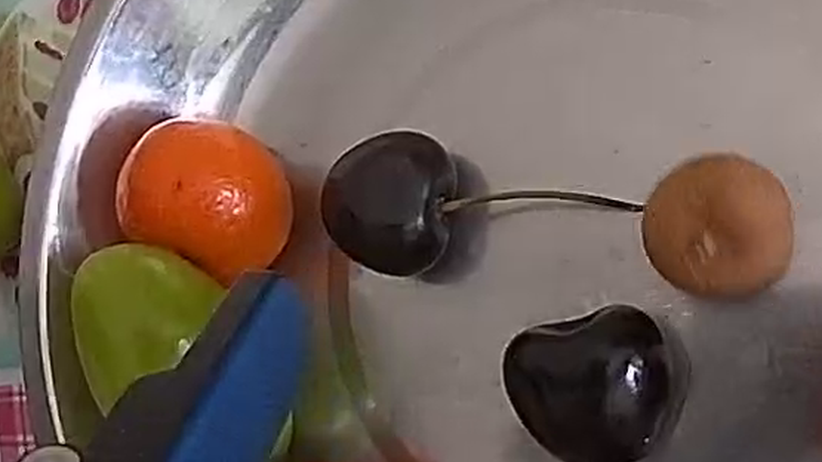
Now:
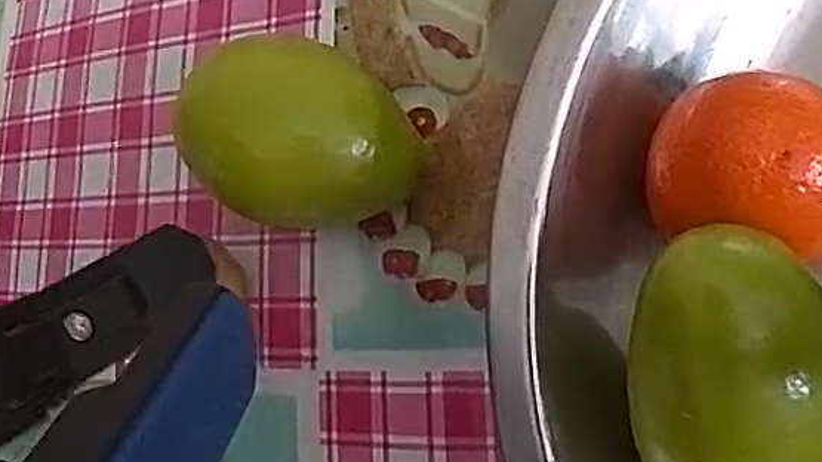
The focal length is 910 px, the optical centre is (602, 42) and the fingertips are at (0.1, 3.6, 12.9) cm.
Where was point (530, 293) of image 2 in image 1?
[42, 315]
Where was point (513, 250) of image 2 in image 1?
[31, 278]
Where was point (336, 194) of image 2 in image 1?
out of view
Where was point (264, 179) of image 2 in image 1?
out of view
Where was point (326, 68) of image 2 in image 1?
out of view
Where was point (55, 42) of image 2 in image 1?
out of view
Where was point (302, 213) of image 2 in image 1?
out of view
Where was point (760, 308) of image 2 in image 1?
[119, 312]
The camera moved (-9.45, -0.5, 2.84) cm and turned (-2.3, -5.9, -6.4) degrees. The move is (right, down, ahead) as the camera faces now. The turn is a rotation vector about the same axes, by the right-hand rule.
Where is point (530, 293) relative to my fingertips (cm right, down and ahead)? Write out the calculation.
Match in image 1: (42, 315)
Lens distortion: too large to triangulate
Depth: about 14.5 cm
Right of the camera = (x - centre x) * depth / focal length = (530 - 602) * 14.5 / 910 = -1.1 cm
Down from the camera = (y - centre y) * depth / focal length = (293 - 42) * 14.5 / 910 = 4.0 cm
Offset = (right, down, depth) - fingertips = (-1.1, 4.0, 14.5) - (0.1, 3.6, 12.9) = (-1.2, 0.4, 1.6) cm
Between the fingers? maybe
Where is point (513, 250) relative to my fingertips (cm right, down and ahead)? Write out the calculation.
Match in image 1: (31, 278)
Lens distortion: too large to triangulate
Depth: about 14.8 cm
Right of the camera = (x - centre x) * depth / focal length = (513 - 602) * 14.8 / 910 = -1.4 cm
Down from the camera = (y - centre y) * depth / focal length = (250 - 42) * 14.8 / 910 = 3.4 cm
Offset = (right, down, depth) - fingertips = (-1.4, 3.4, 14.8) - (0.1, 3.6, 12.9) = (-1.5, -0.2, 1.9) cm
Between the fingers? no
